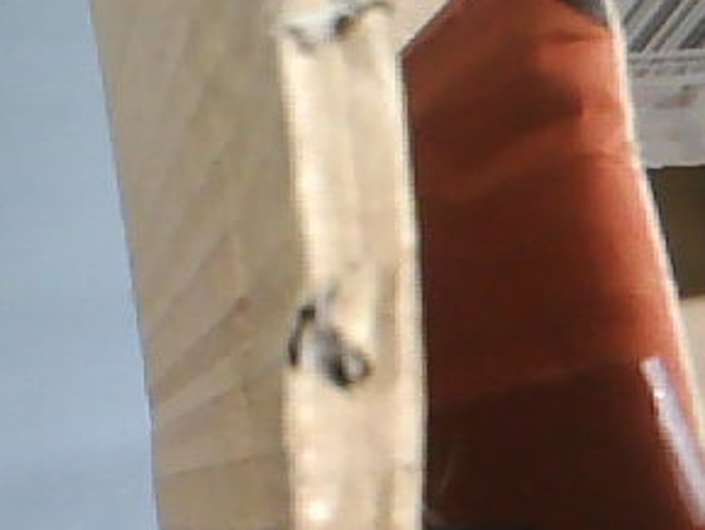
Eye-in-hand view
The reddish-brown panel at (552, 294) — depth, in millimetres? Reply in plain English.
Estimated at 172 mm.
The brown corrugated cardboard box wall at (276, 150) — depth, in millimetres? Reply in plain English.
Estimated at 103 mm.
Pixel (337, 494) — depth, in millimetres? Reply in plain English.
Estimated at 89 mm.
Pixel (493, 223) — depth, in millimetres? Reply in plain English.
Estimated at 185 mm.
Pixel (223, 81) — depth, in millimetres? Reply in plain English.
Estimated at 124 mm.
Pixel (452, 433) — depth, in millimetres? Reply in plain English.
Estimated at 199 mm.
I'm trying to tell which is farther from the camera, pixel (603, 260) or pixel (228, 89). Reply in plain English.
Pixel (603, 260), I'd say.
